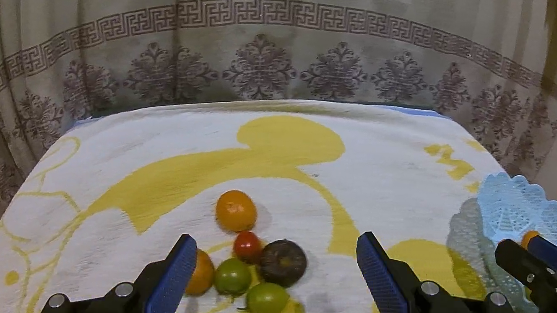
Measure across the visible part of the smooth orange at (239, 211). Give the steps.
Actual span ≈ 3.8 cm
Edge pixels: (215, 211), (256, 211)
Span in the image = 256 - 215 = 41 px
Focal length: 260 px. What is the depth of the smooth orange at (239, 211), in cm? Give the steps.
Depth = focal length · actual span / span in the image = 260 · 3.8 / 41 = 24.1 cm
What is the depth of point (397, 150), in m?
0.35
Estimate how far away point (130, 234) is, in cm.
21.9
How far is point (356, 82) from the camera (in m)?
0.50
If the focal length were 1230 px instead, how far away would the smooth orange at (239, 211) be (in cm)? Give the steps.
Depth = focal length · actual span / span in the image = 1230 · 3.8 / 41 = 114.0 cm
